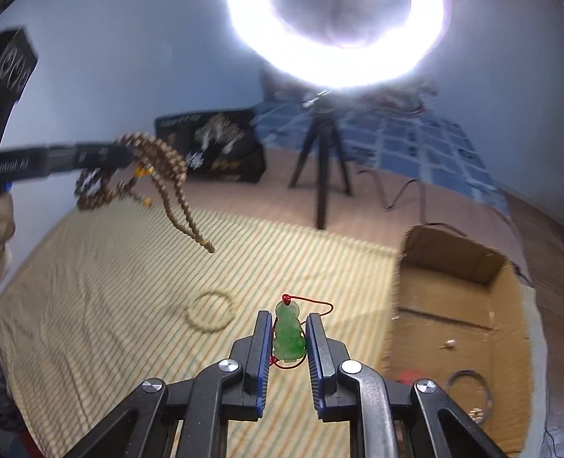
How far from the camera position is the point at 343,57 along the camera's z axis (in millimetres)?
250

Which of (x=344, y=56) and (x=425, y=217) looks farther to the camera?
(x=425, y=217)

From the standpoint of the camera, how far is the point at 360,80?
0.274m

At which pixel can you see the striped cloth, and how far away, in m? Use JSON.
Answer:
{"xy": [121, 296], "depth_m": 0.282}

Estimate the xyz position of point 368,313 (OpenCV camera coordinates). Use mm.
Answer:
(99, 95, 260)

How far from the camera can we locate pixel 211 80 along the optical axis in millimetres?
786

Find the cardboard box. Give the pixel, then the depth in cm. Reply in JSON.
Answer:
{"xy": [465, 296], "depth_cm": 25.8}

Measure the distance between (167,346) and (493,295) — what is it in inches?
16.68

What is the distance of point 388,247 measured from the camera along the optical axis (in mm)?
347

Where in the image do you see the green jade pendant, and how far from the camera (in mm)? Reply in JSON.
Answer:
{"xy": [289, 332], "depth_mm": 113}

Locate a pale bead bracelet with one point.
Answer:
(211, 310)

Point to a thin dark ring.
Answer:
[467, 387]

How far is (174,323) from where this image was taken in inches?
10.09

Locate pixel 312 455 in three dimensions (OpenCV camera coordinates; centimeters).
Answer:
(2.7, 19.7, 15.0)

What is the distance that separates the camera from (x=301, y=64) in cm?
27.2

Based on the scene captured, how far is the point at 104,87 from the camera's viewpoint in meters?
0.437

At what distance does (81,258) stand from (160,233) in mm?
169

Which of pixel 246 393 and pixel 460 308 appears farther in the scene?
pixel 460 308

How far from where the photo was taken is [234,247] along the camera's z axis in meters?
0.347

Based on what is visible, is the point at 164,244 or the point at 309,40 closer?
the point at 309,40

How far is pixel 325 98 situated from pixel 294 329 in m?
0.311

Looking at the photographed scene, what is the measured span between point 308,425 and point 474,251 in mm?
290
